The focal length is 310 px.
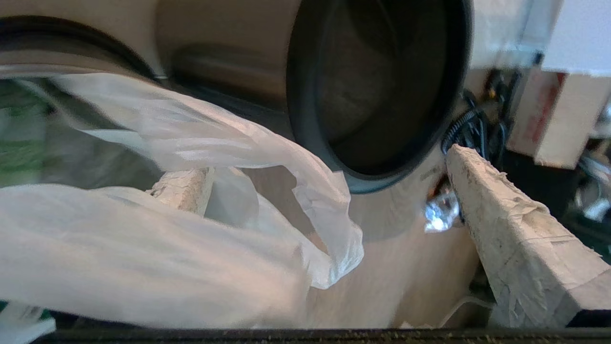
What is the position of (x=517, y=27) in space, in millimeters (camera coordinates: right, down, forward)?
(654, -453, 937)

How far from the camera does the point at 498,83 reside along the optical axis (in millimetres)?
952

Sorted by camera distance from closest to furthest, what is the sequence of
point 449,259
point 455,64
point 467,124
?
point 455,64
point 467,124
point 449,259

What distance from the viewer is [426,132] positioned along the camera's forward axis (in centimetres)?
30.4

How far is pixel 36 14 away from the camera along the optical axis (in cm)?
33.7

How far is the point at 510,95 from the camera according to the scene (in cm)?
101.7

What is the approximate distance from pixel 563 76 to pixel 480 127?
28.1 centimetres

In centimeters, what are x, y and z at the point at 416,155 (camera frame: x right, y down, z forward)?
(10.6, -1.7, 29.4)

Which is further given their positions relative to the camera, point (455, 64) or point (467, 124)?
point (467, 124)

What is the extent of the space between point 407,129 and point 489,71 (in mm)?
803

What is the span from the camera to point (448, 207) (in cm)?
99.1

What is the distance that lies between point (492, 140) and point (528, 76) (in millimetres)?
266

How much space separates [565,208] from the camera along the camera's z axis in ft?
3.321

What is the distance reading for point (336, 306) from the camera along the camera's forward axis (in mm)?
900

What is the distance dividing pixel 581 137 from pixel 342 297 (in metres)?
0.883

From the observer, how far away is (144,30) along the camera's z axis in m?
0.399

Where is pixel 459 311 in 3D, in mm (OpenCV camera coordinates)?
(779, 692, 1539)

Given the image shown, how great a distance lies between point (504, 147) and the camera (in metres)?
1.029

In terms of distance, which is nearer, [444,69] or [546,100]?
[444,69]

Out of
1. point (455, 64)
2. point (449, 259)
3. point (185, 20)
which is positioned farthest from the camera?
point (449, 259)

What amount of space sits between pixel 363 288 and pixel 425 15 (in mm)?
828

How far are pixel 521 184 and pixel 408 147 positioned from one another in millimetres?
1035

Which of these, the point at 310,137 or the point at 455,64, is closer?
the point at 310,137
